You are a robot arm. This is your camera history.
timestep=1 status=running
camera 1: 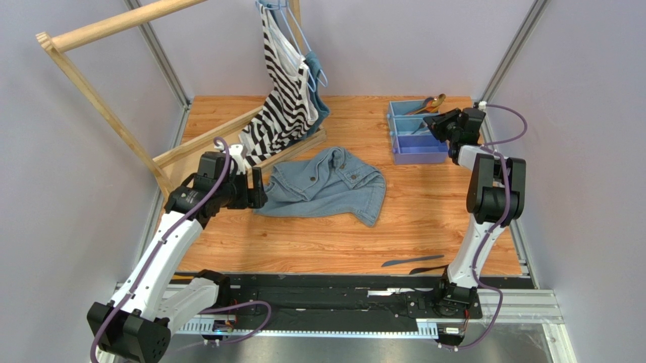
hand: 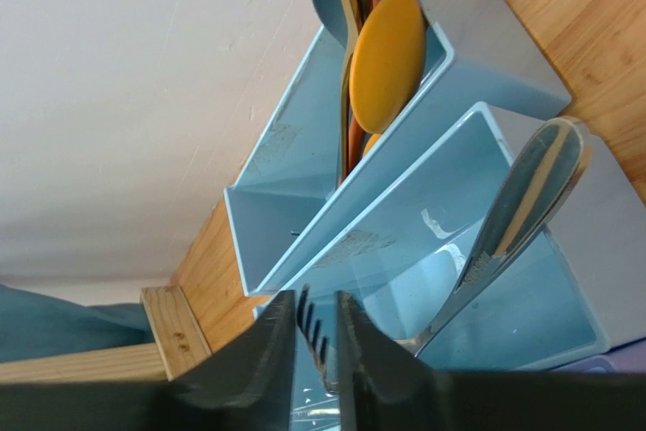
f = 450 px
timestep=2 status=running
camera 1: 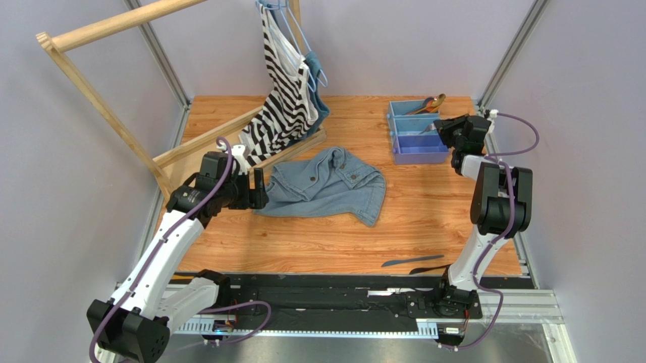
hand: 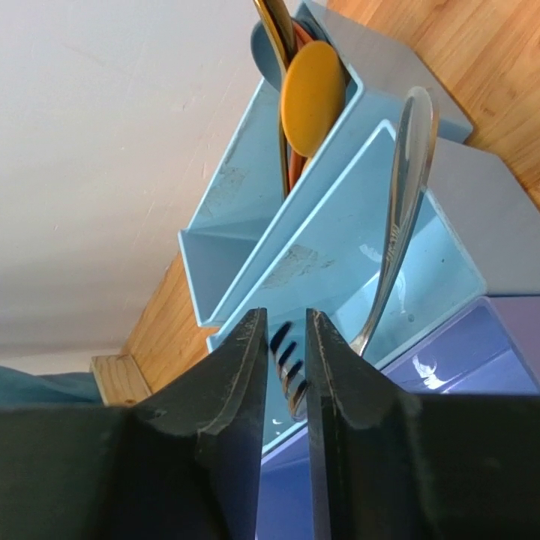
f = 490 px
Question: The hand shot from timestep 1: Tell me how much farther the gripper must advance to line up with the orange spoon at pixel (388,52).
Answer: Ignoring sideways offset, the orange spoon at pixel (388,52) is ahead of the fingertips along the gripper's axis by 0.053 m.

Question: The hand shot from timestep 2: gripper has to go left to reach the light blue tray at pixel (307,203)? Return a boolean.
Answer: False

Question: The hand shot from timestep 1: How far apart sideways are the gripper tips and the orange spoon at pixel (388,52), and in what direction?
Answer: Laterally, the orange spoon at pixel (388,52) lies away from the gripper tips by 0.023 m right.

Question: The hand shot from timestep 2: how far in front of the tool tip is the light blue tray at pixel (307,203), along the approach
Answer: Looking down the gripper's axis, the fingertips are behind the light blue tray at pixel (307,203) by 0.083 m.

